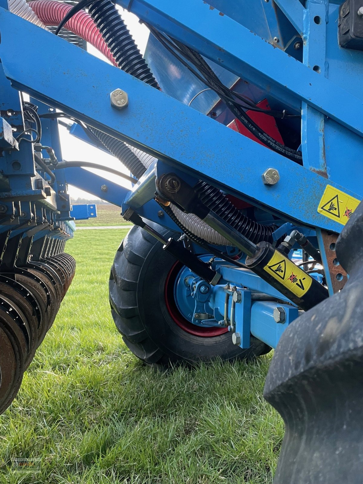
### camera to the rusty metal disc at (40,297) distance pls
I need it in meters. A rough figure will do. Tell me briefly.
It's roughly 3.3 m from the lens.

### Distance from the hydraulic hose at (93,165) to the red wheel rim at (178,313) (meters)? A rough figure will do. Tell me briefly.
Close to 1.1 m.

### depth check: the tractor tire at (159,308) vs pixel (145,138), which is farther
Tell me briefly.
The tractor tire at (159,308), it's more distant.

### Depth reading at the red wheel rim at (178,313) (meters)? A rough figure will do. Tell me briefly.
It's 3.5 m away.

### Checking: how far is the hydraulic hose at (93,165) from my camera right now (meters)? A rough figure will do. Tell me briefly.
It's roughly 3.5 m from the lens.

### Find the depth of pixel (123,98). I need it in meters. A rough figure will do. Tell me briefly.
Close to 2.0 m.

